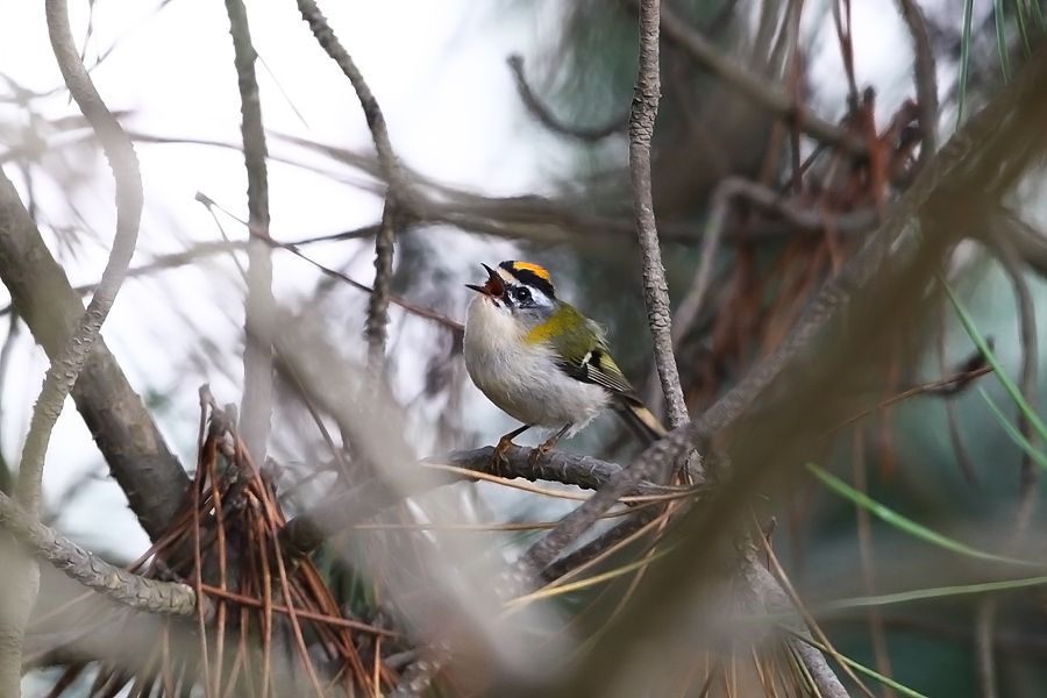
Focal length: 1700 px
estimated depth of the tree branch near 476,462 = 55.1 cm.
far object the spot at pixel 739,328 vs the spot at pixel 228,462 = The spot at pixel 739,328.
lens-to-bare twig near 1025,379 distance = 60.6 cm.
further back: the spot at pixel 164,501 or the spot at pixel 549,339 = The spot at pixel 549,339.
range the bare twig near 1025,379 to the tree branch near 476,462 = 20.4 cm.
